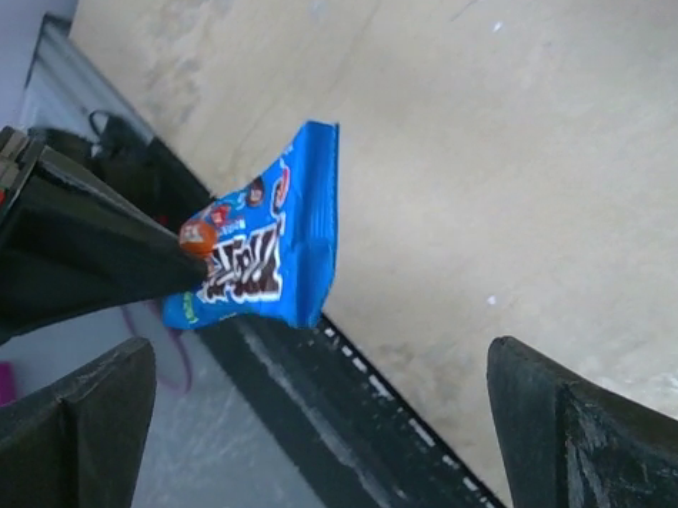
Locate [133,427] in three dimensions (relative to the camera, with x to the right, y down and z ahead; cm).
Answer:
(-4.3, 3.6, 12.8)

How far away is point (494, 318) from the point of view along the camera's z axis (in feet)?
1.262

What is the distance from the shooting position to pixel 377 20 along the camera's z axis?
0.433 metres

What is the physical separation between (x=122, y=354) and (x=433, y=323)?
0.309m

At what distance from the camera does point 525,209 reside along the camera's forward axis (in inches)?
14.57

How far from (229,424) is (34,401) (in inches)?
18.05

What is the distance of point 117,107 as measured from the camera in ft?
2.120

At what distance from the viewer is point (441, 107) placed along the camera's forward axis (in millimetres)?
405

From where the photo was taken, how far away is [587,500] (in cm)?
9.2

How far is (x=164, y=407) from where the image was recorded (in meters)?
0.596

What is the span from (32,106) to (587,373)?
2.340 feet

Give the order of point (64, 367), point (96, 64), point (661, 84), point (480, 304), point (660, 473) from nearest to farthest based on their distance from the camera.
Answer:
point (660, 473) < point (661, 84) < point (480, 304) < point (96, 64) < point (64, 367)

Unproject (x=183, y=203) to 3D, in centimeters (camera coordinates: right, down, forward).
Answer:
(-14.2, -4.6, 56.7)

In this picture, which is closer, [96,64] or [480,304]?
[480,304]

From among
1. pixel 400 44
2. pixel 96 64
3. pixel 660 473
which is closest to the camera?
pixel 660 473

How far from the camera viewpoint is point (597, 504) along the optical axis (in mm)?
88

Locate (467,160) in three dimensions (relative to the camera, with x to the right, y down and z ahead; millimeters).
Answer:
(80, -58, 393)

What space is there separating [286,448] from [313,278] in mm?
343

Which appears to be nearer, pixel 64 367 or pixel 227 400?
pixel 227 400

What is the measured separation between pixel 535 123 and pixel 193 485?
43.9 cm

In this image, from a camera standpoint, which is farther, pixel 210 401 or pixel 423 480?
pixel 210 401

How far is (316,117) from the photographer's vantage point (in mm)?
472

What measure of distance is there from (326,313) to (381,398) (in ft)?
0.259
